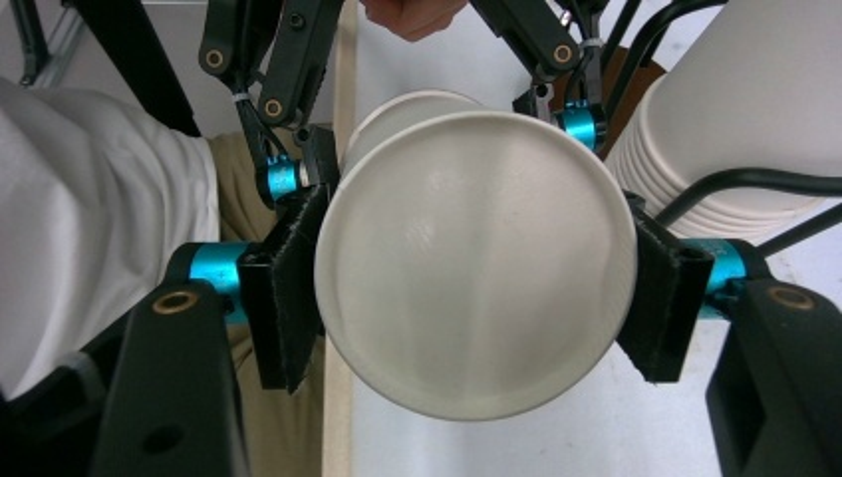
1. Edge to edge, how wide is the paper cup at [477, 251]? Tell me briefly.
Just about 2.4 in.
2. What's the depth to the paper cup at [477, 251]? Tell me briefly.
Looks like 3.2 in.
